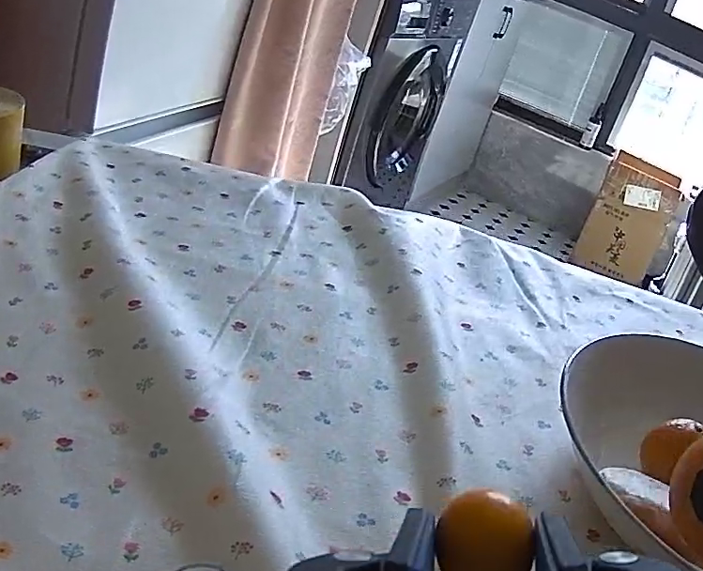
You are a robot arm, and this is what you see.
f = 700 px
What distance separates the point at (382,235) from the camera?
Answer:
~45.8 cm.
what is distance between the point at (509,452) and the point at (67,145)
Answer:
~39.7 cm.
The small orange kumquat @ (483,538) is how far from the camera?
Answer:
~12.7 cm.
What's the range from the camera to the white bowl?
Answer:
~32.5 cm.
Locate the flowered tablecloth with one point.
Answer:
(119,346)
